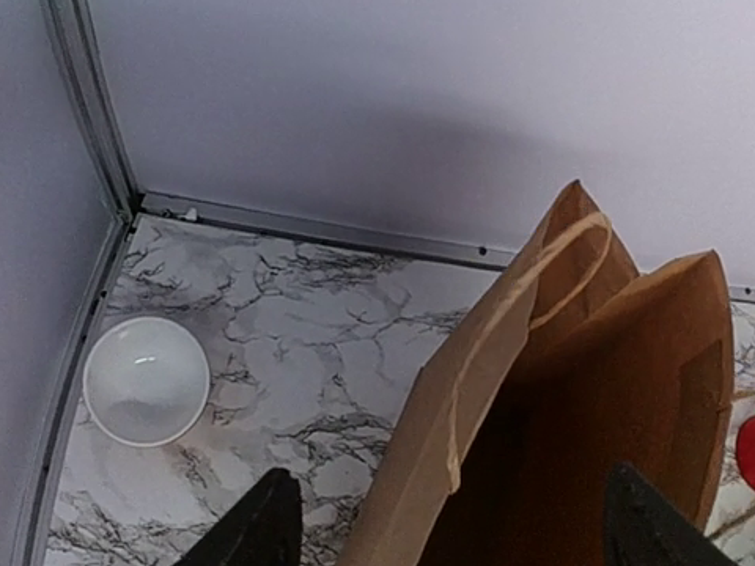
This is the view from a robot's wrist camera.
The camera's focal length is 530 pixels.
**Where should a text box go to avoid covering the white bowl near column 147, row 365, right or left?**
right

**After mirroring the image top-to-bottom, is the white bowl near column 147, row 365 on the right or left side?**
left

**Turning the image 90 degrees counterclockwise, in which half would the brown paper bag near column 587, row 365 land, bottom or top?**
top

